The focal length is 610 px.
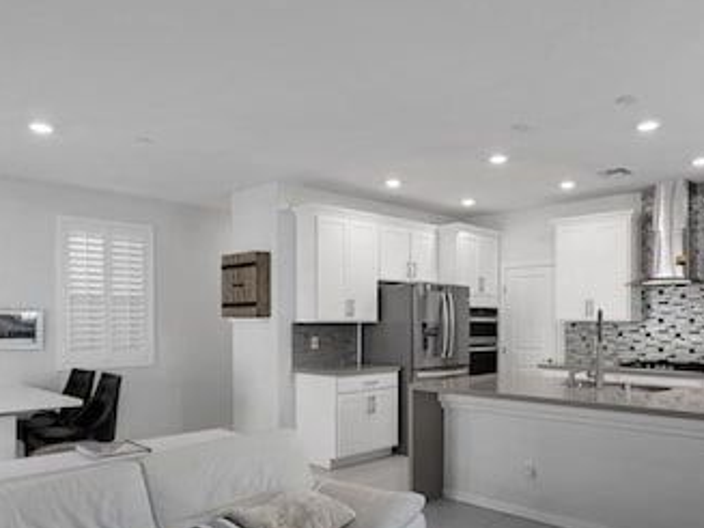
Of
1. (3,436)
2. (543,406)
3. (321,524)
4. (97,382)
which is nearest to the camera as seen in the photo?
(321,524)

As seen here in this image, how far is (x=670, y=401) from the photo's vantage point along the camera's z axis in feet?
10.5

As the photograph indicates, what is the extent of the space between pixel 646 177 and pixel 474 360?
9.28 feet

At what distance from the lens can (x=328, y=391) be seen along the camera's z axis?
5.73 meters

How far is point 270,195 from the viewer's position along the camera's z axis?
20.3ft

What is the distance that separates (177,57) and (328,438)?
358 centimetres

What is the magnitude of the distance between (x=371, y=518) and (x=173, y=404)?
4967 millimetres

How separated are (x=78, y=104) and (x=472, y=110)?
2472 mm

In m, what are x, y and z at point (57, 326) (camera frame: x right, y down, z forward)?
(-2.87, 0.65, 6.30)

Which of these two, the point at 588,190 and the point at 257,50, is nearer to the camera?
the point at 257,50

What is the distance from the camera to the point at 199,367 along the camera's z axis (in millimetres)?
7285

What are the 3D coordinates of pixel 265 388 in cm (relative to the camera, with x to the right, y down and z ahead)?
(-84, 126, 610)

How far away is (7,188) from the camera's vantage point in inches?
243

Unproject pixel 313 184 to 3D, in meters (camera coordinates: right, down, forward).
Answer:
(-0.35, -0.75, 6.21)

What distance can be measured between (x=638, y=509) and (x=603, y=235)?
343 centimetres

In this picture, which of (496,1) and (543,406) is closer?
(496,1)

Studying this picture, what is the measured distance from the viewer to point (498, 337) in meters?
7.55

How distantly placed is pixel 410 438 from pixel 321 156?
93.9 inches

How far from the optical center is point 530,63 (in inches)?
129

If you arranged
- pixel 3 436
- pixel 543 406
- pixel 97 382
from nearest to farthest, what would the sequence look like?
pixel 543 406 < pixel 3 436 < pixel 97 382

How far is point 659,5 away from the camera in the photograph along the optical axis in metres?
2.64

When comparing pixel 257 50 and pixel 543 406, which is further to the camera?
pixel 543 406

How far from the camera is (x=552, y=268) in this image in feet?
23.3
